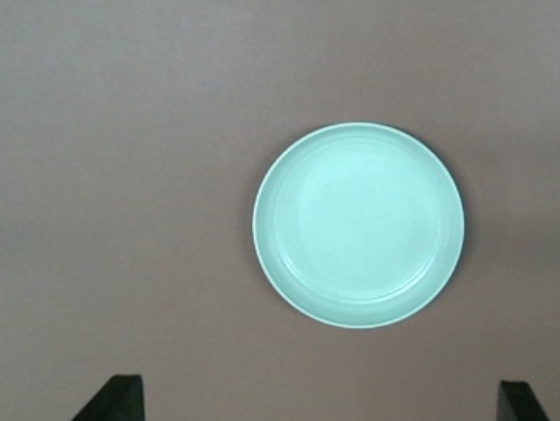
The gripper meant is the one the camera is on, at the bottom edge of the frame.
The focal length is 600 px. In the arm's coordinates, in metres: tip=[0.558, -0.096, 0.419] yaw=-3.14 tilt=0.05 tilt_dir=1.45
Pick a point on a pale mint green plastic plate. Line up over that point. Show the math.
Pale mint green plastic plate: pixel (358, 214)
Where the gripper would land: (353, 188)
Offset right in the picture: about 0.004 m
Offset up in the picture: about -0.026 m
Picture right, in the arm's axes = (cos(yaw), sin(yaw)) = (cos(-3.14), sin(-3.14)) = (-1.000, -0.002)
Picture up, in the arm's axes = (-sin(yaw), cos(yaw)) = (0.002, -1.000)
Move = offset right * picture right + offset up * picture up = 0.004 * (-1.000, -0.002) + (-0.026) * (0.002, -1.000) = (-0.004, 0.026) m
Target = tip + move = (0.558, -0.096) + (-0.004, 0.026) = (0.554, -0.070) m
Distance to move = sqrt((-0.004)^2 + 0.026^2) = 0.026 m
Already lined up (within 0.02 m)? 0.026 >= 0.02, so no
